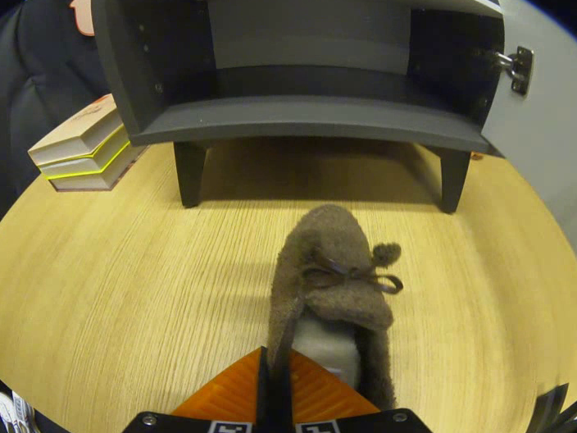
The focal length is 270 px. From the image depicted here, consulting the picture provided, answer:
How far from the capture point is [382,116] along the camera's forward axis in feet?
0.673

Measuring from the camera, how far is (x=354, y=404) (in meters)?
0.077

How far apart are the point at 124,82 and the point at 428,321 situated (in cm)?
33.6

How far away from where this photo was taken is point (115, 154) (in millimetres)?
321

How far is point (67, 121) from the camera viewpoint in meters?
0.320

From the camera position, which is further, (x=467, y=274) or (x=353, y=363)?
(x=467, y=274)

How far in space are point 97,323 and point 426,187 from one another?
395mm

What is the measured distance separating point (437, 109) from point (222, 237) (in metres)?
0.271

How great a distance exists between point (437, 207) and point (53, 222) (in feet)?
1.703

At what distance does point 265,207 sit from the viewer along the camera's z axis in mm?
280

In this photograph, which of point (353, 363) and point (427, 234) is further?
point (427, 234)

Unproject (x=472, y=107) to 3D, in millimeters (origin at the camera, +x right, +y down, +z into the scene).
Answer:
(198, -140, 216)

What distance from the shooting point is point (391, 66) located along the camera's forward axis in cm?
37.1

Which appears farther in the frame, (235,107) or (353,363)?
(235,107)

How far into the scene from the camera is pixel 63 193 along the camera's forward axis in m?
0.339

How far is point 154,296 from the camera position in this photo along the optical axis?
0.681ft

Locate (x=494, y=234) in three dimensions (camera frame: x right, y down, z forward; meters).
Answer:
(0.240, 0.016, 0.244)
